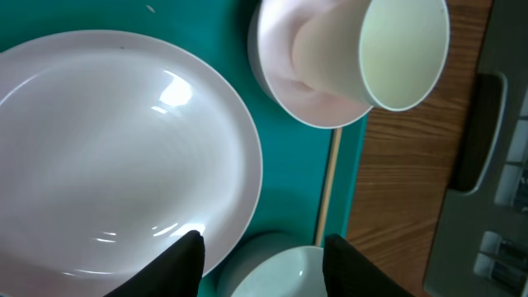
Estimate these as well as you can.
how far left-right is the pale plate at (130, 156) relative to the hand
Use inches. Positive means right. -3.6
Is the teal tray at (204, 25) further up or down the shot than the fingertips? up
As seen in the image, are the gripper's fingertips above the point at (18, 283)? yes
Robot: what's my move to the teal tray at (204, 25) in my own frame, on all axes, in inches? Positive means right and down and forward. -1.7, -2.7, 5.4
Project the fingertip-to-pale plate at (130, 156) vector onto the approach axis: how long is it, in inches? 3.5
